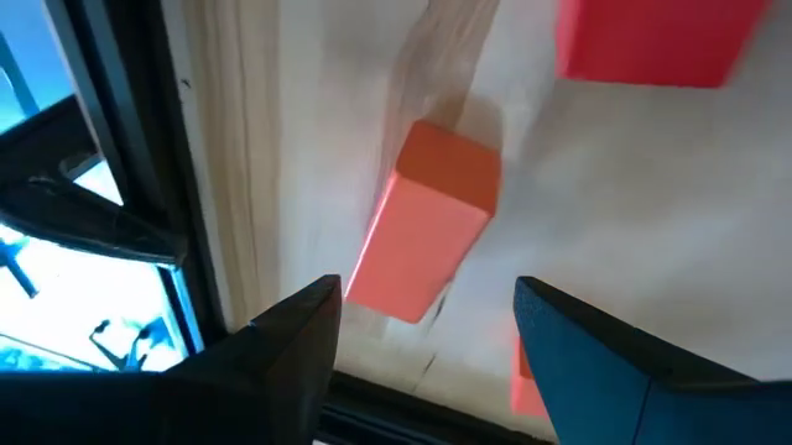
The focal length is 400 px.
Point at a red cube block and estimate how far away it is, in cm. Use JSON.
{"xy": [655, 36], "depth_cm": 6.9}
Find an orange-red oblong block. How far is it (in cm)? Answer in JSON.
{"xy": [426, 223], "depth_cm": 10.7}
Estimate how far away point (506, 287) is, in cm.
16.1
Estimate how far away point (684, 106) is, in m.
0.101
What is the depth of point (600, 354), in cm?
7.0
